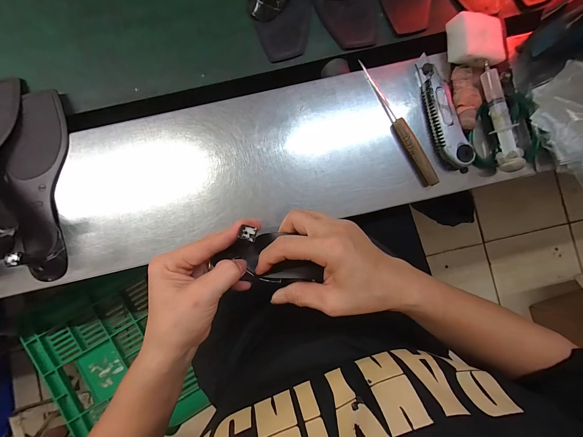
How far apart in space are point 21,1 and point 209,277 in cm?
52.4

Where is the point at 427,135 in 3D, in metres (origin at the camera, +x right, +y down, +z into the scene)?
(0.190, -0.116, 0.369)

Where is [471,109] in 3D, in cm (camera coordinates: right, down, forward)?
(24.0, -14.5, 34.9)

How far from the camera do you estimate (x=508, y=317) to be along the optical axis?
0.877ft

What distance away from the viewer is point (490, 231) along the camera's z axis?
51.98 inches

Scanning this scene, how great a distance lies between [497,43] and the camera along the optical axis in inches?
14.11

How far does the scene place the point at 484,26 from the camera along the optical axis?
0.348 m

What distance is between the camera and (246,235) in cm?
23.9

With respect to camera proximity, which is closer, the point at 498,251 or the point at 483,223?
the point at 498,251

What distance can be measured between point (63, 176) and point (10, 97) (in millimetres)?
134

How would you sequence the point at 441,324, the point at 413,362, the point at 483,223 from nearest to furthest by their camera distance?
1. the point at 413,362
2. the point at 441,324
3. the point at 483,223

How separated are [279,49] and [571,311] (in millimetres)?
1380

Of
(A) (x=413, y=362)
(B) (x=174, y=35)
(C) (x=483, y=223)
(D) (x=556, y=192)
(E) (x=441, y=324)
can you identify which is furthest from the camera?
(C) (x=483, y=223)

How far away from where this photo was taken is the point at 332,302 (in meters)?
0.226

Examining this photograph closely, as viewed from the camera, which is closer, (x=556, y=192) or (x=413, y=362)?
(x=413, y=362)

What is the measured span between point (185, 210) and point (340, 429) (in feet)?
0.964

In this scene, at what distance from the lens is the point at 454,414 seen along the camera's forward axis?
16.7 centimetres

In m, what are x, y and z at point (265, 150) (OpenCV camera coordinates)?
(-0.035, -0.093, 0.360)

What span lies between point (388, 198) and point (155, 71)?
38.5 centimetres

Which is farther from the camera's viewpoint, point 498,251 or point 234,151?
point 498,251

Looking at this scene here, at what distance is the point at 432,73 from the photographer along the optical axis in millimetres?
359

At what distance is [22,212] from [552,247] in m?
1.835

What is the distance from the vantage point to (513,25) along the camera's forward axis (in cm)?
41.1
